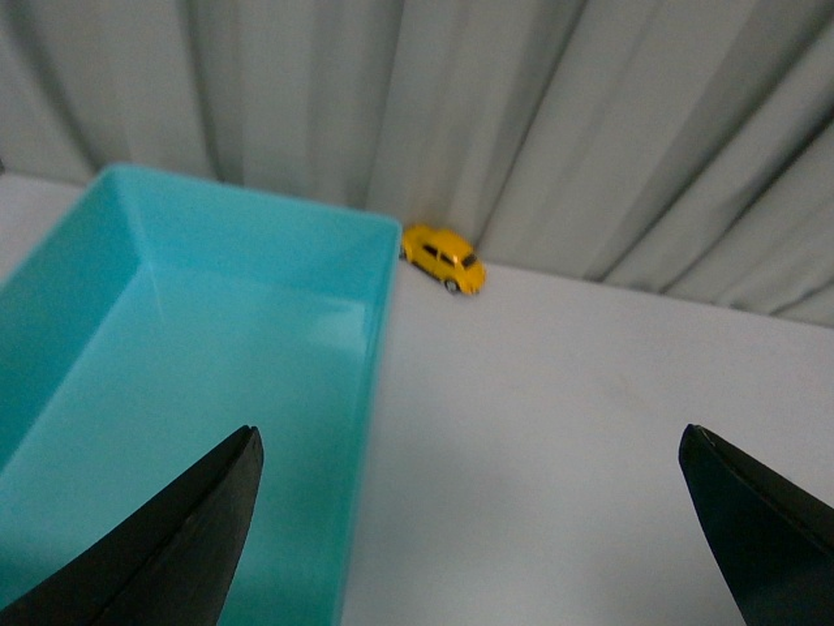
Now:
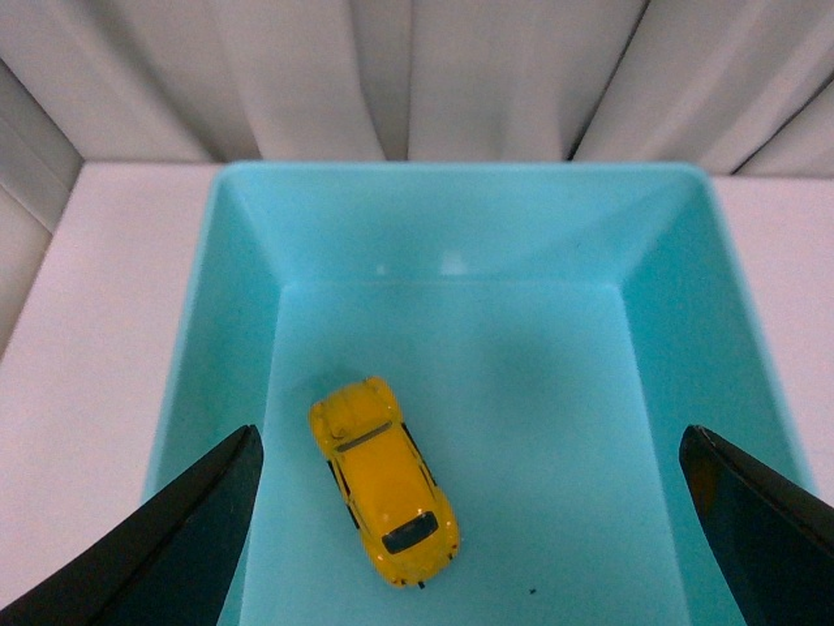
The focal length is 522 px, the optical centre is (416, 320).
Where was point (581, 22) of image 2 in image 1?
[339, 121]
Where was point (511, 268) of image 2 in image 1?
[291, 271]
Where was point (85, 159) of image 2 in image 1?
[7, 168]
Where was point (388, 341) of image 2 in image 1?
[195, 309]
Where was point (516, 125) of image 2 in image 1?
[312, 184]
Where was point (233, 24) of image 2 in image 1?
[120, 86]
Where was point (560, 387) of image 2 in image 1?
[310, 353]
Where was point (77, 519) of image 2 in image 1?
out of view
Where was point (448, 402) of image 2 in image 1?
[225, 351]
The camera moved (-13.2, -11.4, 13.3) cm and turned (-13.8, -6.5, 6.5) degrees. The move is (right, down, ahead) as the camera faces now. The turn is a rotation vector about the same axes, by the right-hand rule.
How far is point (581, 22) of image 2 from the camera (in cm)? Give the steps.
Same point in image 1: (339, 121)
Lens distortion: small
Without the rotation = (339, 121) rotated by (13.8, 6.5, -6.5) degrees = (361, -28)
Parallax in x = 361 - 581 = -220 px
Pixels from centre = 361 - 416 = -55 px
Depth = (focal length × move right - pixels from centre × move ahead) / parallax = (522 × (-13.2) - (-55) × 13.3) / (-220) = (-6890.4 - (-731.5)) / (-220) = -6158.9 / (-220) = 28.0 cm
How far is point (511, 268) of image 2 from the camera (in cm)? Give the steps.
Same point in image 1: (291, 271)
Lens distortion: small
Without the rotation = (291, 271) rotated by (13.8, 6.5, -6.5) degrees = (336, 153)
Parallax in x = 336 - 511 = -175 px
Pixels from centre = 336 - 416 = -80 px
Depth = (focal length × move right - pixels from centre × move ahead) / parallax = (522 × (-13.2) - (-80) × 13.3) / (-175) = (-6890.4 - (-1064)) / (-175) = -5826.4 / (-175) = 33.3 cm
